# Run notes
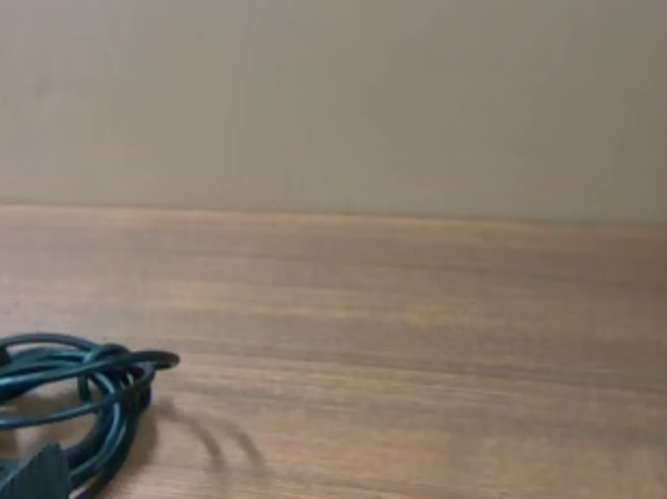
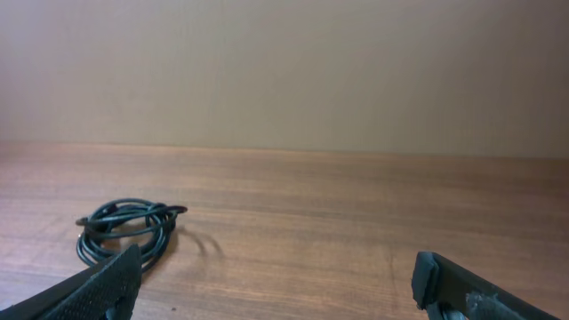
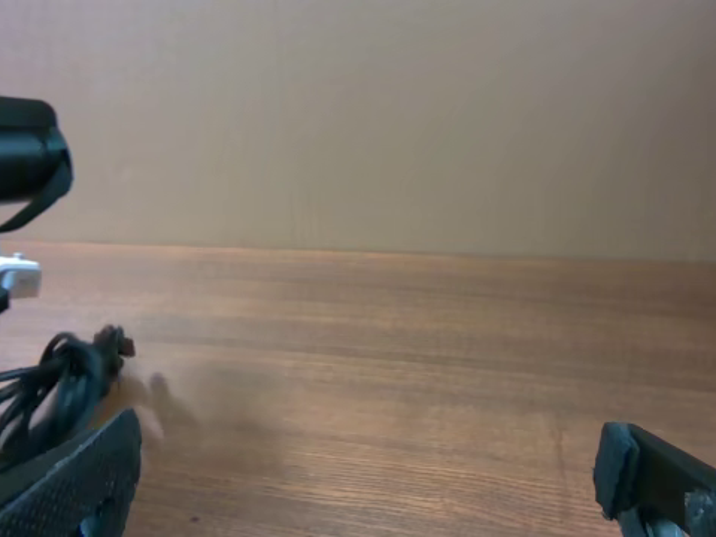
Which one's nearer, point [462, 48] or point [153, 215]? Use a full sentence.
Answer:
Comparing how far point [462, 48] and point [153, 215] are from the camera, the nearer is point [462, 48].
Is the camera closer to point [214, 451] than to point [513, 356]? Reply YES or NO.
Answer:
YES
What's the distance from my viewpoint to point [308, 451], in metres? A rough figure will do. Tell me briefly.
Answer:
The distance between the lens and point [308, 451] is 0.34 metres.
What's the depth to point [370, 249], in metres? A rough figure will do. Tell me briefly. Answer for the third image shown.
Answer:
Measured from the camera, point [370, 249] is 0.64 metres away.
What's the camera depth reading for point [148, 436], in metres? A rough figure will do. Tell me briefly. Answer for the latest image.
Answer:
The picture puts point [148, 436] at a depth of 0.36 metres.
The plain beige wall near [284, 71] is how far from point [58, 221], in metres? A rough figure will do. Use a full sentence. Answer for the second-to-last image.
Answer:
As the crow flies, point [58, 221] to the plain beige wall near [284, 71] is 0.45 metres.
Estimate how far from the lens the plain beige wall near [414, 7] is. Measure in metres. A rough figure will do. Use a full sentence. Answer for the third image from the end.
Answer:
The picture puts the plain beige wall near [414, 7] at a depth of 0.55 metres.
